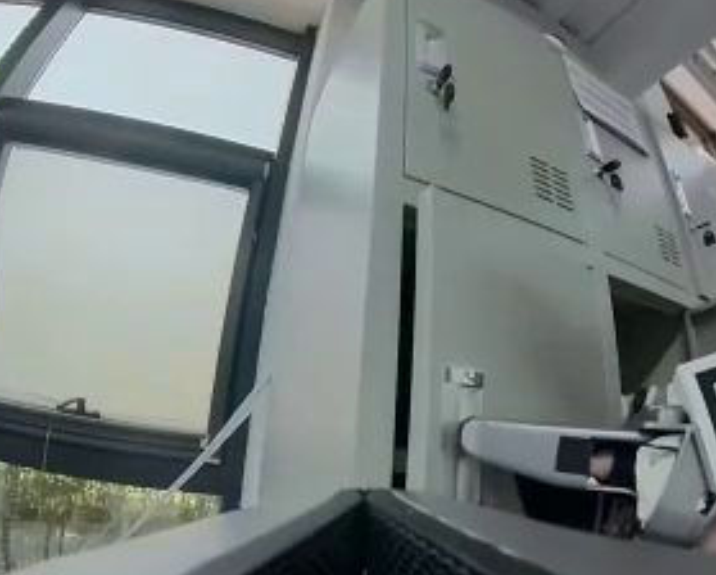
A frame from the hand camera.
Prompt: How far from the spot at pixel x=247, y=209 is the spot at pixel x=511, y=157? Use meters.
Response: Straight line: 0.851m.

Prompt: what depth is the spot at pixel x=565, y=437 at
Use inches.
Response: Looks like 7.4in.

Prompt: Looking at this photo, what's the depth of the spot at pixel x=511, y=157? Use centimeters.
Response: The camera is 42.7cm from the spot at pixel x=511, y=157.

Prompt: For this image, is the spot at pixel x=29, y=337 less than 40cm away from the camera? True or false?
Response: False

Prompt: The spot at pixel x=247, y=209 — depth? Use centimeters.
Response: 110.8cm.

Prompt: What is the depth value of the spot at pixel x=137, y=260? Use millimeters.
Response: 987mm from the camera.

